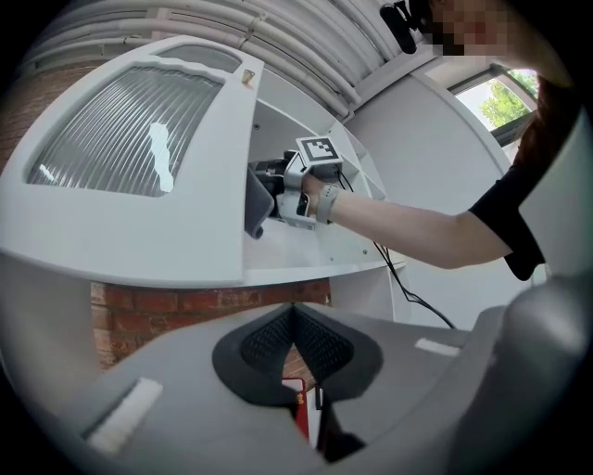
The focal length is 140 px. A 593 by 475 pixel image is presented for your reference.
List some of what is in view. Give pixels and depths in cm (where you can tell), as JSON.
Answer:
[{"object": "cloth", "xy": [256, 204]}, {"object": "white shelf board", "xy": [306, 263], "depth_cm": 49.4}]

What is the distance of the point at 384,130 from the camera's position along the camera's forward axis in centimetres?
92.6

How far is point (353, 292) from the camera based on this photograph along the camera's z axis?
428 mm

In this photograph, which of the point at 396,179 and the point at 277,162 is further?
the point at 396,179

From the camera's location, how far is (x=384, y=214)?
0.189 meters

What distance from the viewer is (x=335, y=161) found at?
202mm

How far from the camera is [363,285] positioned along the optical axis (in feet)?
1.323

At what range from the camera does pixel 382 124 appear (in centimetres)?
93.6

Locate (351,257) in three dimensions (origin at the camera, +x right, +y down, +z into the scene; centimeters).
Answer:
(18.6, 7.2, 43.8)

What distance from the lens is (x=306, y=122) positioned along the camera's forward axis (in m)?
0.535

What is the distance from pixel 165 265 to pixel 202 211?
1.76 inches

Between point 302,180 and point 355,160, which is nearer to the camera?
point 302,180

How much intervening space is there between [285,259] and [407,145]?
3.978 feet

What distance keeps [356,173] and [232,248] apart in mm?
490

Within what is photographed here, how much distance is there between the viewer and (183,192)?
8.5 centimetres

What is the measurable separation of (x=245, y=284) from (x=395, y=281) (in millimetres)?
676

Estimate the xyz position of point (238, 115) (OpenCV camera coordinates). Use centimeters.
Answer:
(-7.1, -15.1, 13.7)

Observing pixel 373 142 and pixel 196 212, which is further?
pixel 373 142
